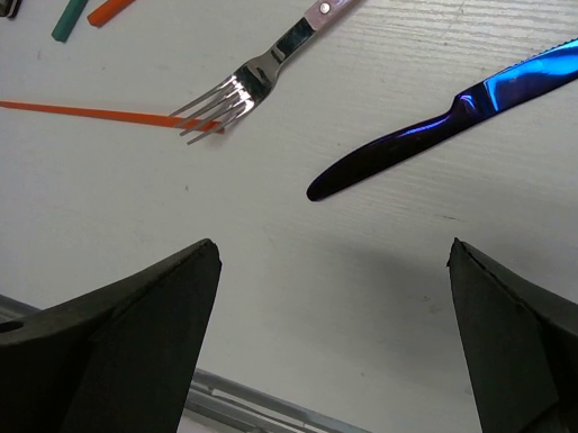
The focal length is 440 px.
**Horizontal alignment with the blue knife at pixel <521, 82> requires moving which way, left or right?**
right

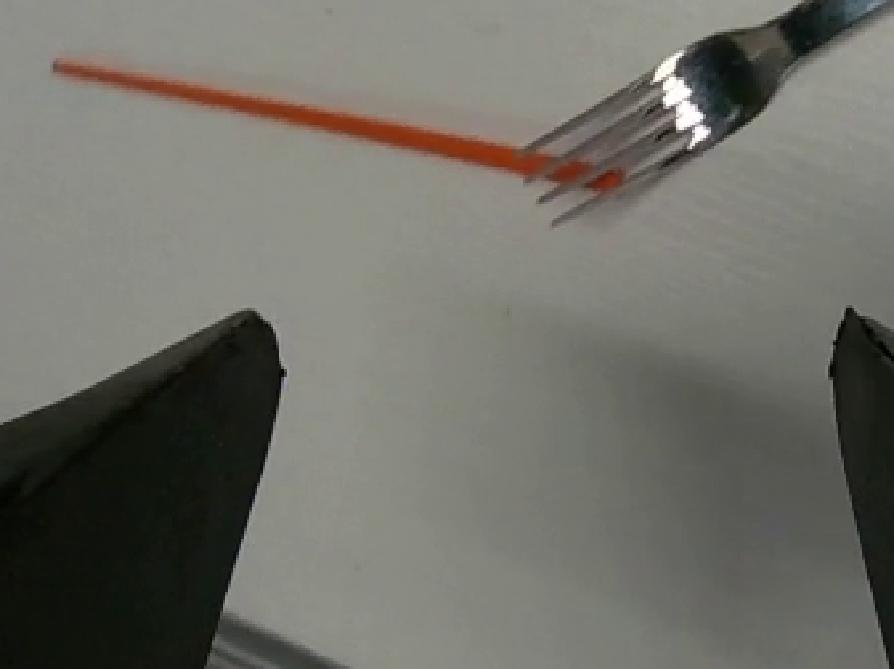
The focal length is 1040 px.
**Horizontal alignment with the orange chopstick at pixel <306, 112> requires moving which way, left or right?**
left

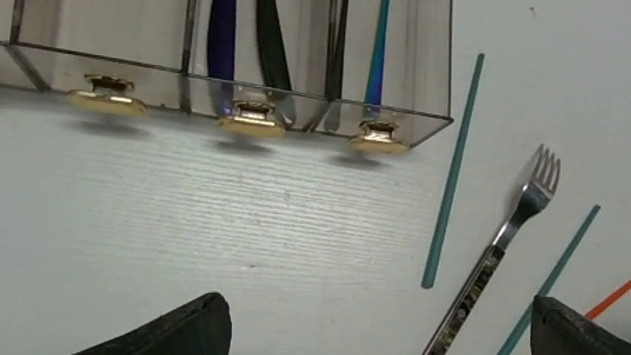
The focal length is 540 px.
**Horizontal alignment with the containers at pixel <131, 7> requires moving which way, left or right?**
left

